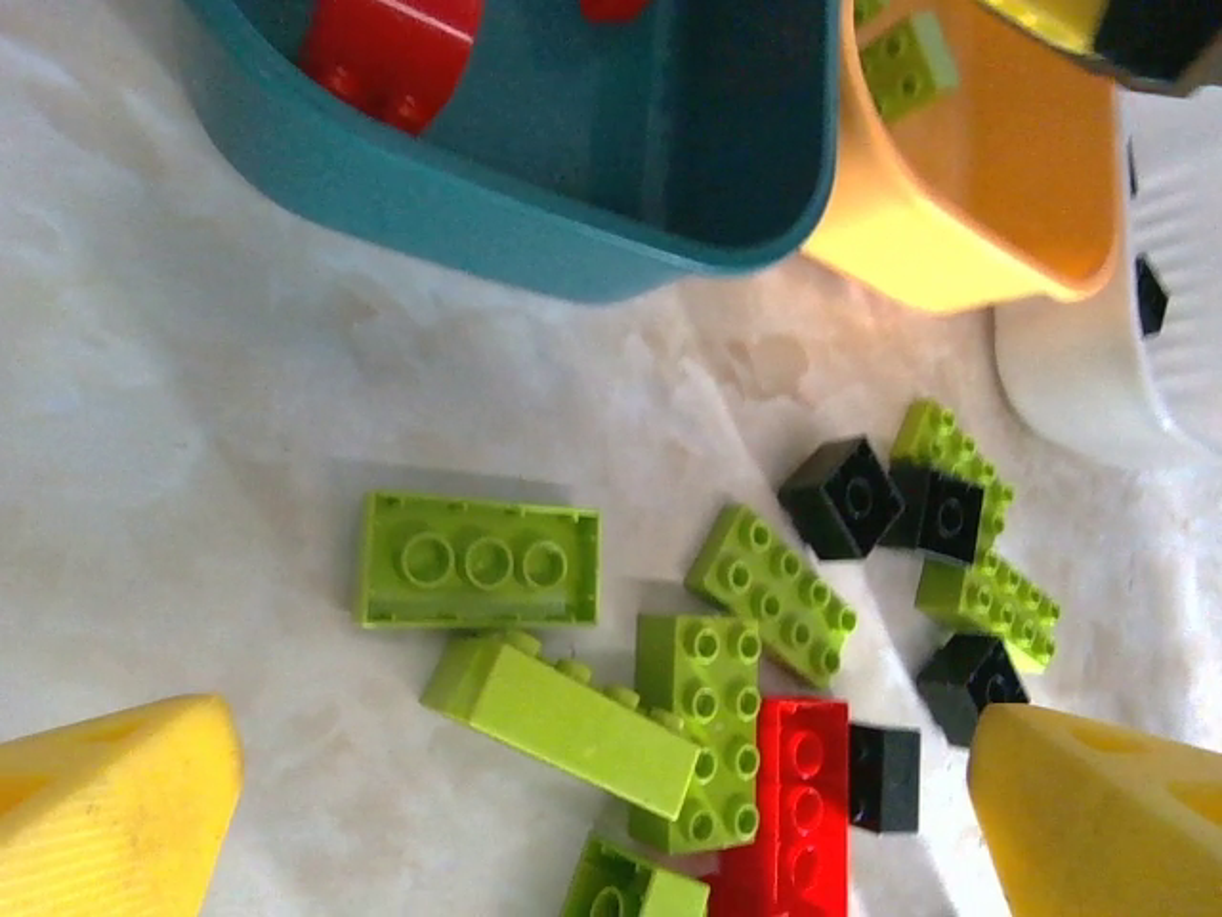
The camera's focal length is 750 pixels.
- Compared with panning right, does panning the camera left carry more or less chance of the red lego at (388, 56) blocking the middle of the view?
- more
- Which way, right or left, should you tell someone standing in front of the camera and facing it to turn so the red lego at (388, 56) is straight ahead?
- right
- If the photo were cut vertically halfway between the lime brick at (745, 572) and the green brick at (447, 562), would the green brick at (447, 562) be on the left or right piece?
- left
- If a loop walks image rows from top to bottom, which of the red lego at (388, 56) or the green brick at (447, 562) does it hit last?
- the green brick
